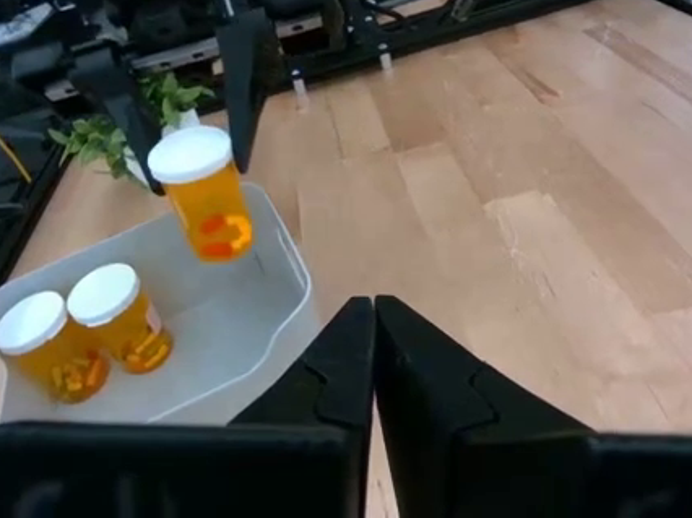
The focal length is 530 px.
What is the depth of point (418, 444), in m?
0.072
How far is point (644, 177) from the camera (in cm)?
36.8
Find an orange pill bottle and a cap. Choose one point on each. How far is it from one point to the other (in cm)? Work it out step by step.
Orange pill bottle: pixel (190, 158), depth ≈ 27.9 cm
Cap: pixel (103, 296), depth ≈ 32.8 cm
Gap across the image ≈ 10.3 cm
Depth gap = 32.8 − 27.9 = 4.9 cm
Straight-line distance = √(gap across the image² + depth gap²) = √(10.3² + 4.9²) = 11.4 cm
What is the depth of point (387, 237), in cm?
39.1
